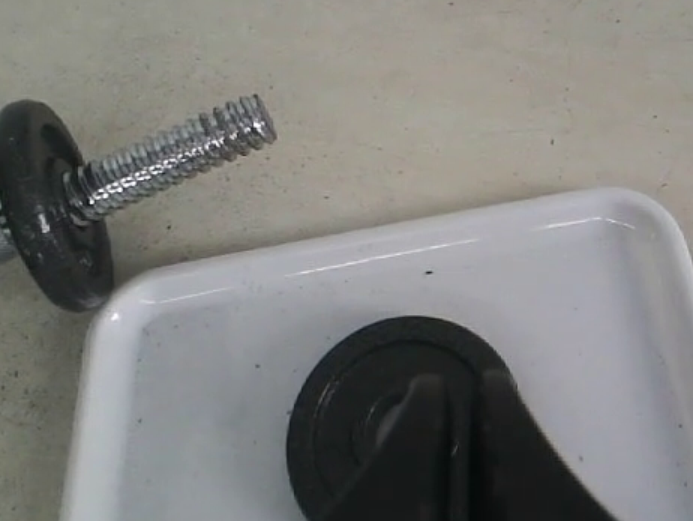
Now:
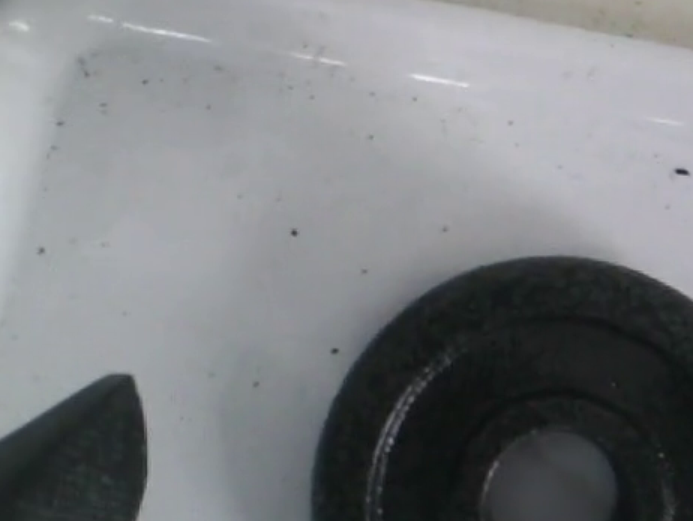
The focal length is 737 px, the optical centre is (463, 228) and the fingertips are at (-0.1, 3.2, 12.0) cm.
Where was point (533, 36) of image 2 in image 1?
[341, 240]
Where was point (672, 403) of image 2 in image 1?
[443, 362]
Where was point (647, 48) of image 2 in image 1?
[393, 226]
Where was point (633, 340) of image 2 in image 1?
[417, 343]
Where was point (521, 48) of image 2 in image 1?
[337, 246]
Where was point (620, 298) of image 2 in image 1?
[403, 326]
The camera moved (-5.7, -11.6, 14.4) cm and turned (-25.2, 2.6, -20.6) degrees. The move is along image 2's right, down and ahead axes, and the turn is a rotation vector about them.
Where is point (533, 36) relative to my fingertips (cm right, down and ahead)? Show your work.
Same point in image 1: (341, 240)
Lens distortion: small
Without the rotation = (341, 240) rotated by (25.2, -2.6, 20.6) degrees = (358, -157)
Disparity in y = -157 - 36 = -193 px
Pixels from centre = -157 - 228 = -385 px
Depth = (focal length * move down - pixels from centre * move ahead) / disparity = (737 * (-11.6) - (-385) * 14.4) / (-193) = (-8549.2 - (-5544)) / (-193) = -3005.2 / (-193) = 15.6 cm
Right of the camera = (x - centre x) * depth / focal length = (533 - 463) * 15.6 / 737 = 1.5 cm
Down from the camera = (y - centre y) * depth / focal length = (36 - 228) * 15.6 / 737 = -4.1 cm
From the fingertips = (right, down, depth) - fingertips = (1.5, -4.1, 15.6) - (-0.1, 3.2, 12.0) = (1.6, -7.3, 3.6) cm
If I closed now, would that point be between the fingertips? no
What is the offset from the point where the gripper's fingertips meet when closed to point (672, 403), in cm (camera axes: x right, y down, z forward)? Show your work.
Same point in image 1: (443, 362)
Lens distortion: small
Without the rotation = (443, 362) rotated by (25.2, -2.6, 20.6) degrees = (421, 17)
Disparity in y = 17 - 403 = -386 px
Pixels from centre = 17 - 228 = -211 px
Depth = (focal length * move down - pixels from centre * move ahead) / disparity = (737 * (-11.6) - (-211) * 14.4) / (-386) = (-8549.2 - (-3038.4)) / (-386) = -5510.8 / (-386) = 14.3 cm
Right of the camera = (x - centre x) * depth / focal length = (672 - 463) * 14.3 / 737 = 4.1 cm
Down from the camera = (y - centre y) * depth / focal length = (403 - 228) * 14.3 / 737 = 3.4 cm
From the fingertips = (right, down, depth) - fingertips = (4.1, 3.4, 14.3) - (-0.1, 3.2, 12.0) = (4.2, 0.2, 2.3) cm
If I closed now, would that point be between the fingertips? no
